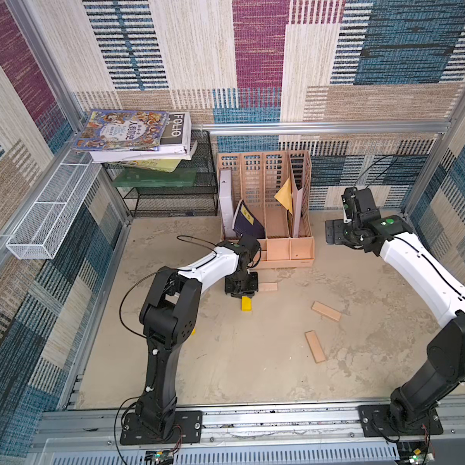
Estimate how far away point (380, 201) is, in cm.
124.5
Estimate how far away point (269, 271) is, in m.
1.051
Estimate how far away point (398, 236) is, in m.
0.569
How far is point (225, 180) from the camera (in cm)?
103.9
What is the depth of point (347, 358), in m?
0.859
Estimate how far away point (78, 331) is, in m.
0.933
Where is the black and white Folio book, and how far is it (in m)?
(176, 144), 0.810 m
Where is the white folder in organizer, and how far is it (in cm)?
(226, 195), 99.3 cm
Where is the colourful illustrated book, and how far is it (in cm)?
(111, 133), 81.9 cm
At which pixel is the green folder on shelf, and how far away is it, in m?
(142, 177), 0.991 m
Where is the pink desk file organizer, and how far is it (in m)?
(277, 193), 0.922 m
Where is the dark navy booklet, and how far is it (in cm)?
(243, 218), 105.0 cm
